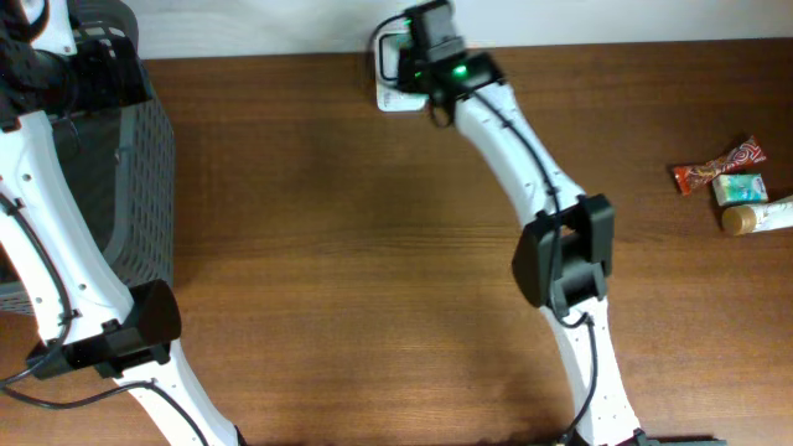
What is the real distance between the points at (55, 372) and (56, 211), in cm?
13.5
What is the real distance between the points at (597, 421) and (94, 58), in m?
0.671
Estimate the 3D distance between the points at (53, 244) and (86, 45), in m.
0.230
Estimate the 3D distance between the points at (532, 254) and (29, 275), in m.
0.446
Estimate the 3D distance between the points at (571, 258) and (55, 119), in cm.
55.2
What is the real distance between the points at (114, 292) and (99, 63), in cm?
23.9
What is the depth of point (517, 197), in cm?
61.3
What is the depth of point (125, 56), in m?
0.585
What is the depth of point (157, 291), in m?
0.538
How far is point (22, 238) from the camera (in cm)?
42.7
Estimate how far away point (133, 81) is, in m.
0.584
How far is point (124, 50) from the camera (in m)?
0.583
